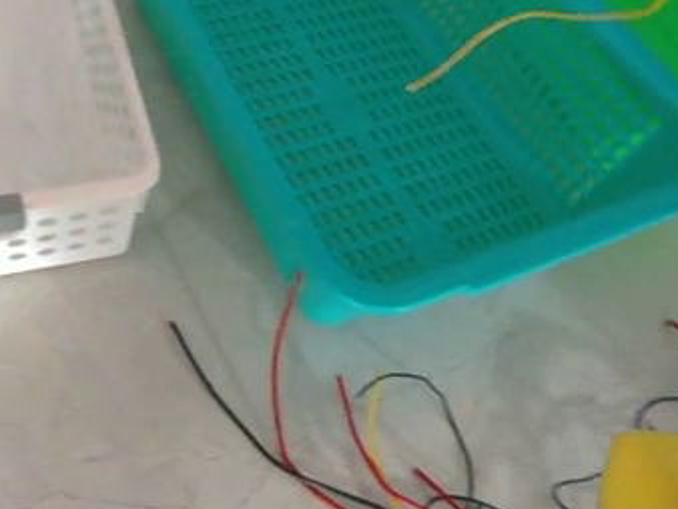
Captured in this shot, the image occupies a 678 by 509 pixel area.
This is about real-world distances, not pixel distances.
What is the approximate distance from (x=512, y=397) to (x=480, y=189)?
0.136 meters

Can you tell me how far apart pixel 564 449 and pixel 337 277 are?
18.9cm

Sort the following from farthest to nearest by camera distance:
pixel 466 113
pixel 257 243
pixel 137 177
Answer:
pixel 466 113 → pixel 257 243 → pixel 137 177

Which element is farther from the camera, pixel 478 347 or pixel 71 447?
pixel 478 347

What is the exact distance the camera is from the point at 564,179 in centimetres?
51.6

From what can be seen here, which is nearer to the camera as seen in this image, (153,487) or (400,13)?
(153,487)

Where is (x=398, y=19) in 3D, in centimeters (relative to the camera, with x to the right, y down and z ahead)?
(4.3, -17.4, 57.8)

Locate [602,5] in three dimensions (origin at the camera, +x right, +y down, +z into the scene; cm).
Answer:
(15.8, -15.1, 48.1)

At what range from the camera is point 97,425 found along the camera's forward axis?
372 millimetres

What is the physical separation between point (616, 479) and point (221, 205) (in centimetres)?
37.4

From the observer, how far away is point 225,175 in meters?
0.467

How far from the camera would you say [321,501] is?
15.25 inches

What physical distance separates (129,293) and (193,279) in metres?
0.036

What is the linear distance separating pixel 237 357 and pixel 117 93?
151mm

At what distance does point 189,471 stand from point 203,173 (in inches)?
6.89

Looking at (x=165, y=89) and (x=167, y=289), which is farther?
(x=165, y=89)

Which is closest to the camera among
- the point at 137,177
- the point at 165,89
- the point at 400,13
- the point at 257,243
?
the point at 137,177

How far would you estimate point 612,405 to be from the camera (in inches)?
18.34

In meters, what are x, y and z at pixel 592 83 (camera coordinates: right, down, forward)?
(0.152, -0.104, 0.487)

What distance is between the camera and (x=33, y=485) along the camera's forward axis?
35.0cm

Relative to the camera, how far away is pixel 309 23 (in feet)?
1.814

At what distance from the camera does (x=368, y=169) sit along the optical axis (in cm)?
49.6

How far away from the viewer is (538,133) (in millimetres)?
524
